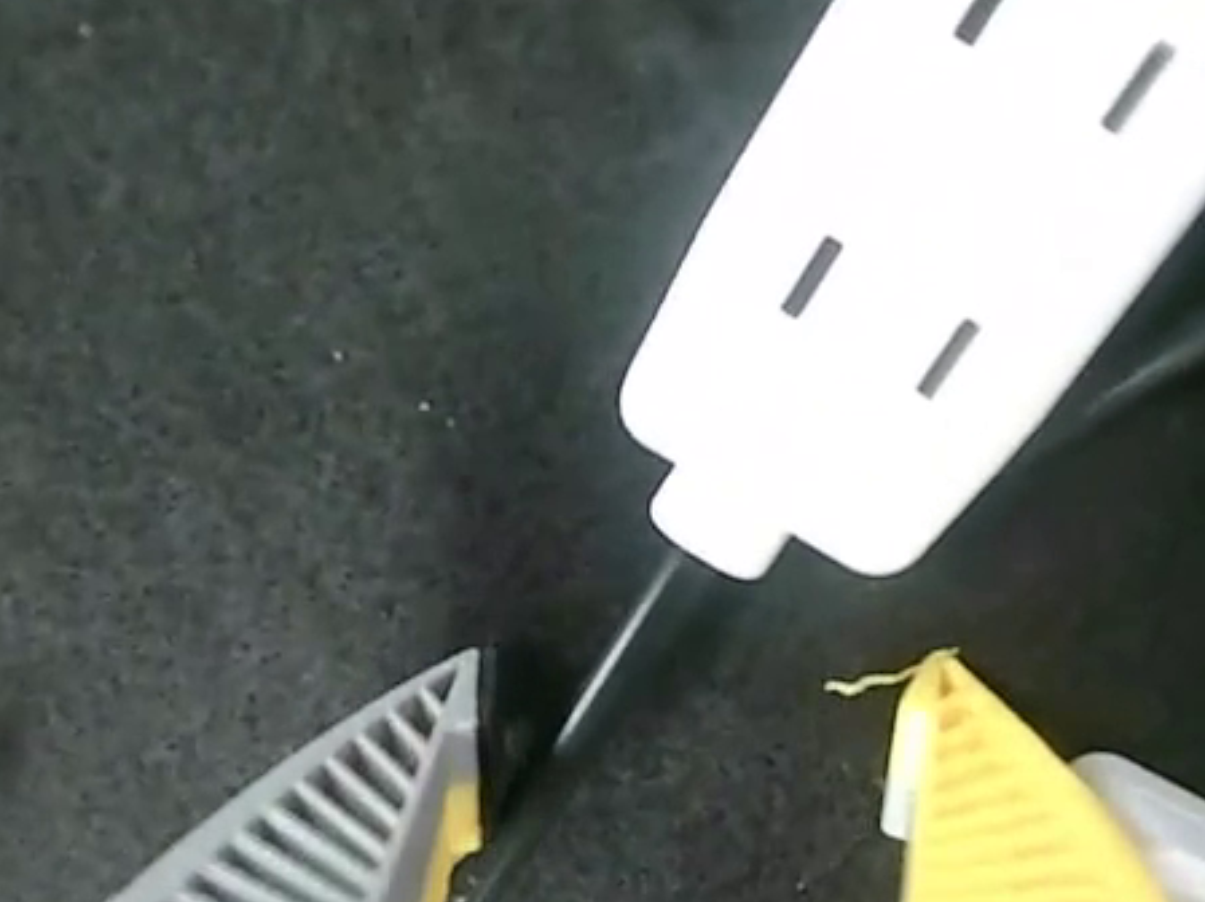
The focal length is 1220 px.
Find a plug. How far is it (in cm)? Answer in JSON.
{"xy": [1031, 76], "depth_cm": 8.6}
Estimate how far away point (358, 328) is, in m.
0.116
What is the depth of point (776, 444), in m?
0.097
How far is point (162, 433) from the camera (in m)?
0.121
